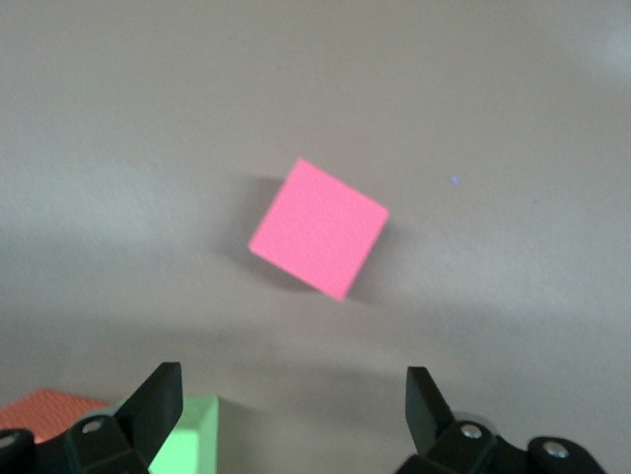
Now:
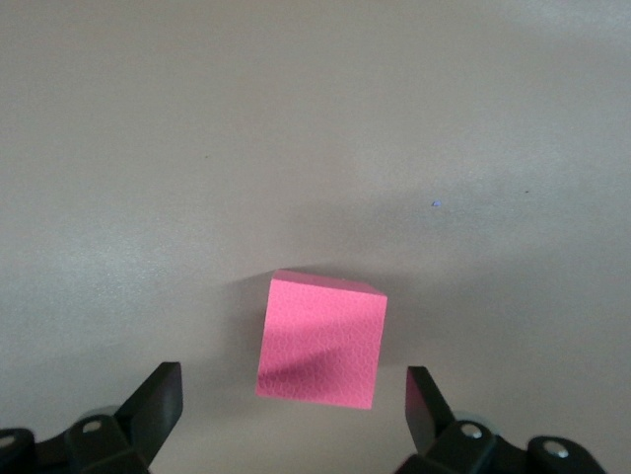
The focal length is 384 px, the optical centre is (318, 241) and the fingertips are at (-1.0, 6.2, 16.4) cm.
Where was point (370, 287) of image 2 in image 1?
[376, 201]
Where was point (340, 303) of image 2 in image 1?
[347, 200]
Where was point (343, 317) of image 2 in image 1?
[346, 211]
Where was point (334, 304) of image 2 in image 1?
[342, 199]
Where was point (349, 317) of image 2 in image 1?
[350, 214]
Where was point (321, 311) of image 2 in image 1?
[330, 200]
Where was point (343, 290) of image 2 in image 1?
[354, 191]
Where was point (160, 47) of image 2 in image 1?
out of view
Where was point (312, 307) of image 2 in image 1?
[323, 192]
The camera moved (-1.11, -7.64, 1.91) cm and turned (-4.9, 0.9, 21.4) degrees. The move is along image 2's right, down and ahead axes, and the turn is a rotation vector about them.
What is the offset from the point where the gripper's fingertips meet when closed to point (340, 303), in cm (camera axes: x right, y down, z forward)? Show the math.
Match in image 1: (347, 200)
Lens distortion: small
With the camera's turn undone = (347, 200) rotated by (4.9, -0.9, -21.4) degrees = (318, 160)
Parallax in y = 160 − 303 = -143 px
Pixels from centre = 160 − 241 = -81 px
Depth = (focal length × move down − pixels from centre × move ahead) ÷ parallax = (384 × (-7.64) − (-81) × 1.91) ÷ (-143) = (-2933.76 − (-154.71)) ÷ (-143) = -2779.05 ÷ (-143) = 19.4 cm
Right of the camera = (x − centre x) × depth ÷ focal length = (340 − 318) × 19.4 ÷ 384 = 1.1 cm
Down from the camera = (y − centre y) × depth ÷ focal length = (303 − 241) × 19.4 ÷ 384 = 3.1 cm
Offset = (right, down, depth) − fingertips = (1.1, 3.1, 19.4) − (-1.0, 6.2, 16.4) = (2.1, -3.1, 3.0) cm
Would the fingertips close on that exact spot? no
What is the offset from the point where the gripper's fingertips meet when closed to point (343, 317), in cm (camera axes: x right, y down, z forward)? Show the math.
Match in image 1: (346, 211)
Lens distortion: small
With the camera's turn undone = (346, 211) rotated by (4.9, -0.9, -21.4) degrees = (321, 171)
Parallax in y = 171 − 317 = -146 px
Pixels from centre = 171 − 241 = -70 px
Depth = (focal length × move down − pixels from centre × move ahead) ÷ parallax = (384 × (-7.64) − (-70) × 1.91) ÷ (-146) = (-2933.76 − (-133.7)) ÷ (-146) = -2800.06 ÷ (-146) = 19.2 cm
Right of the camera = (x − centre x) × depth ÷ focal length = (343 − 318) × 19.2 ÷ 384 = 1.2 cm
Down from the camera = (y − centre y) × depth ÷ focal length = (317 − 241) × 19.2 ÷ 384 = 3.8 cm
Offset = (right, down, depth) − fingertips = (1.2, 3.8, 19.2) − (-1.0, 6.2, 16.4) = (2.2, -2.4, 2.8) cm
Would the fingertips close on that exact spot? no
